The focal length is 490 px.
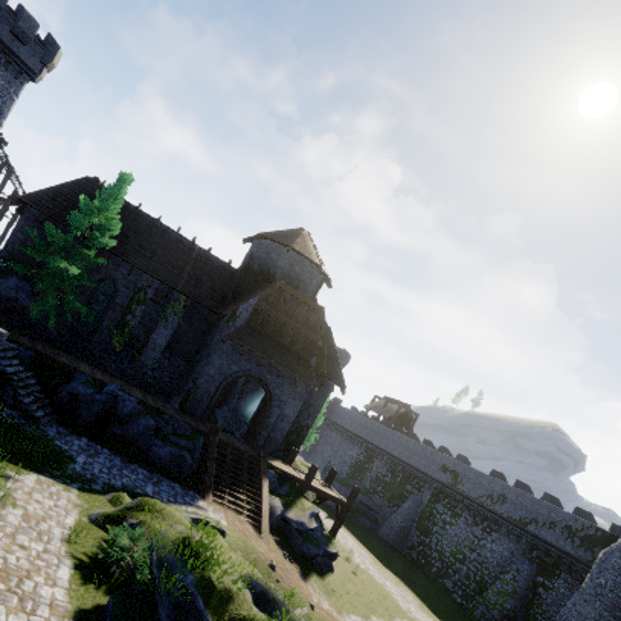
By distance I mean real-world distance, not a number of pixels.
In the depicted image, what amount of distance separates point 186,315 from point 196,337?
4.85 ft

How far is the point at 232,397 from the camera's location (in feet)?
123

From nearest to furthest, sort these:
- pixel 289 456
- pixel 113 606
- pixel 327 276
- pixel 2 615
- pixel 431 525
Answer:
pixel 2 615, pixel 113 606, pixel 289 456, pixel 327 276, pixel 431 525

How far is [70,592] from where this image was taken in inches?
319

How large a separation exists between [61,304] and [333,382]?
17368 mm

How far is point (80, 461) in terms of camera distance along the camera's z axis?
52.8 ft

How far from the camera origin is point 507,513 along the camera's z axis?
1556 inches

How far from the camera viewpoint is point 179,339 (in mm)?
28441

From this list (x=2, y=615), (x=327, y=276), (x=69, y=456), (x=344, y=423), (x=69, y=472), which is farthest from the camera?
(x=344, y=423)

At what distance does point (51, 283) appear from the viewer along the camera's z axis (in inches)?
883

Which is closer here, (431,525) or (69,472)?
(69,472)

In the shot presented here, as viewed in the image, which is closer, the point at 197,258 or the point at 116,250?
the point at 116,250

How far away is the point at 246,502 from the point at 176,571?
14.4 meters

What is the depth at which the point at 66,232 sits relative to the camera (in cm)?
2597

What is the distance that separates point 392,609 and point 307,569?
23.2ft

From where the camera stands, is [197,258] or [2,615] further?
[197,258]

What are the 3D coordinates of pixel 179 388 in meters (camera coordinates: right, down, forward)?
(-8.00, 4.74, 28.33)

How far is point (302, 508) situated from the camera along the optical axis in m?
23.7

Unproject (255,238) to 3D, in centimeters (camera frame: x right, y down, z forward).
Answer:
(-371, -443, 3177)

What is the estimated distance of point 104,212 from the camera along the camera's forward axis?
2422cm

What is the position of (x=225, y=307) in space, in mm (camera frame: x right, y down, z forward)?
(-5149, -77, 28454)

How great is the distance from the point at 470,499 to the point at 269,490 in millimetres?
25338

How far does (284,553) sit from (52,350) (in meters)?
14.5
